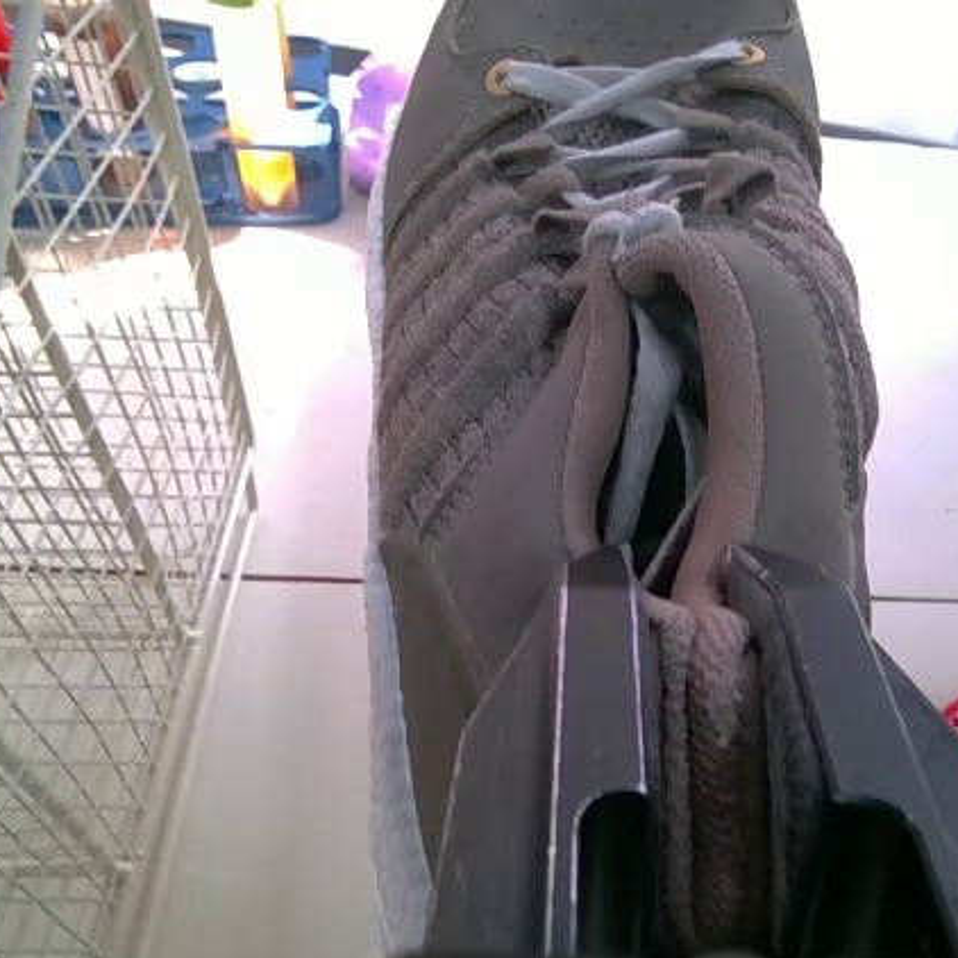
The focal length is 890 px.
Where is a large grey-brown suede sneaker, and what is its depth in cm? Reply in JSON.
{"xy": [623, 357], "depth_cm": 11.2}
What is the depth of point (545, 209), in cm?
14.1
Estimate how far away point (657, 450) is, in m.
0.11
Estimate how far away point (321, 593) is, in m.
0.33
